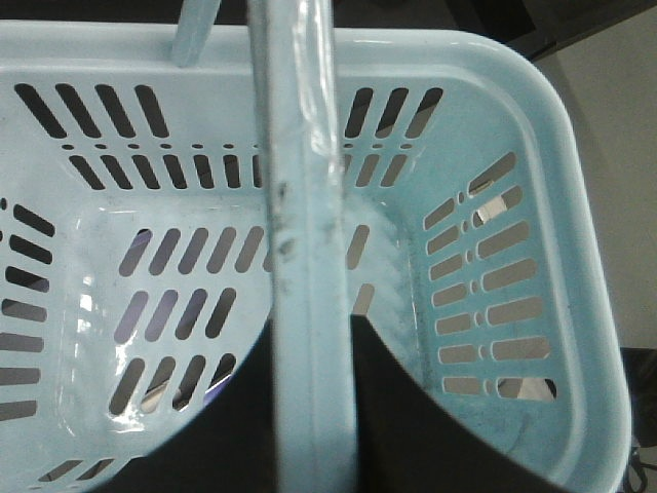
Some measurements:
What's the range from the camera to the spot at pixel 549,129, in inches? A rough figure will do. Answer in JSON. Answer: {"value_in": 8}
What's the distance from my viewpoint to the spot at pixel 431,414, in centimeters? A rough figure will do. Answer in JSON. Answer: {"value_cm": 8}
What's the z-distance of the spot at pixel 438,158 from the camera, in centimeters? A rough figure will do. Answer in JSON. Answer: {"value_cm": 28}
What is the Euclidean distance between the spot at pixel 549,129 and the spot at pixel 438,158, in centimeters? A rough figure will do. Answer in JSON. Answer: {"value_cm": 7}
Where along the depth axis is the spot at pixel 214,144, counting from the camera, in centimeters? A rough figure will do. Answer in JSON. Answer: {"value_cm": 27}
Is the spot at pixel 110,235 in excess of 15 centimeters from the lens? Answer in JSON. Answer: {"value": true}
